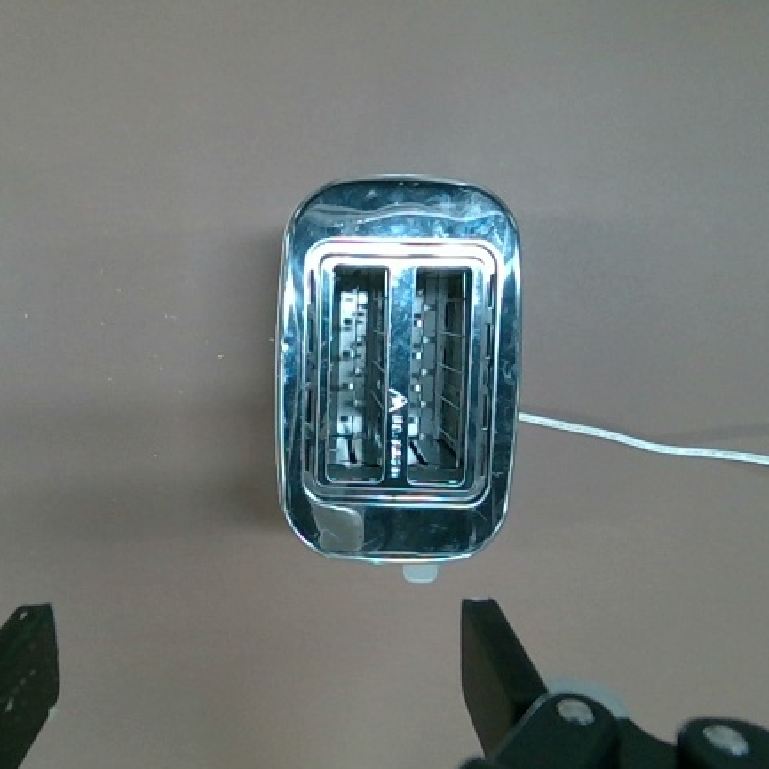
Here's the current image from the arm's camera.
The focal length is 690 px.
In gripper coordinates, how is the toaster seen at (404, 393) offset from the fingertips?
right 7.7 centimeters, up 0.8 centimeters and forward 28.0 centimeters

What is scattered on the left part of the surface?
Small, light-colored specks

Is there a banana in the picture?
No, there is no banana in the picture.

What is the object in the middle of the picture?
It is a shiny silver toaster with two slots.

